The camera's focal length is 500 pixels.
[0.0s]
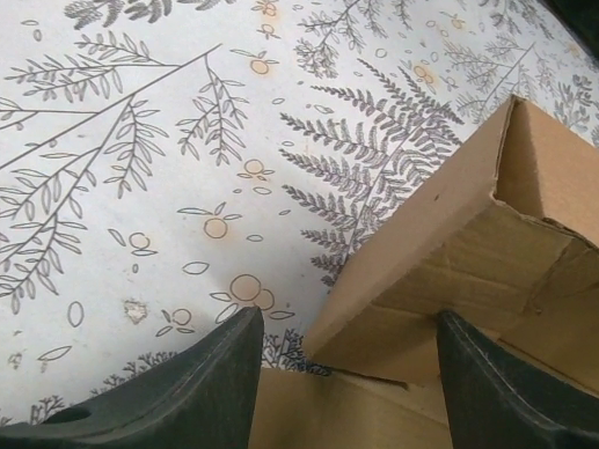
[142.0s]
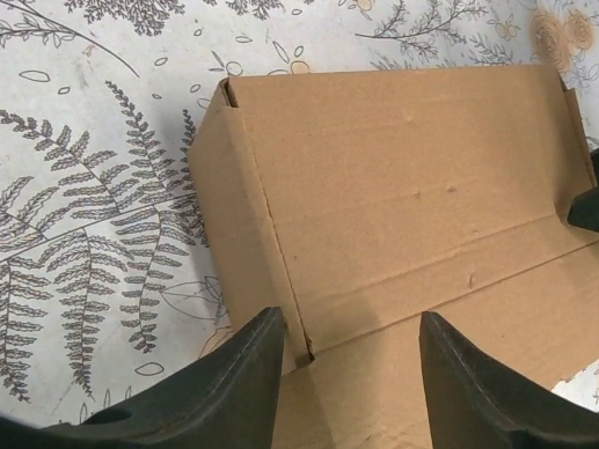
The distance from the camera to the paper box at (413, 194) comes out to 183 mm.
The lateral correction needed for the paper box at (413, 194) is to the right.
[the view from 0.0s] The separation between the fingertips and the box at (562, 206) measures 66 mm.
